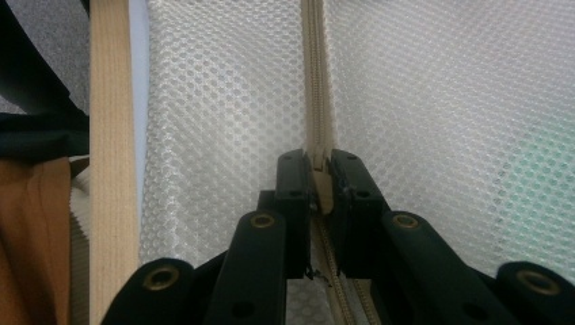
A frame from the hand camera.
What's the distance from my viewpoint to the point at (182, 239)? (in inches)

approximately 4.2 in

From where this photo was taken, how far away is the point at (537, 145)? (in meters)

approximately 0.137 m

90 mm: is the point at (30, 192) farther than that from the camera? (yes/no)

yes

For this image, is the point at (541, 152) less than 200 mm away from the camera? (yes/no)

yes

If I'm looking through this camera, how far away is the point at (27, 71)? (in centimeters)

approximately 27.3 cm

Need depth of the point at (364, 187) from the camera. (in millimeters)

approximately 76 mm

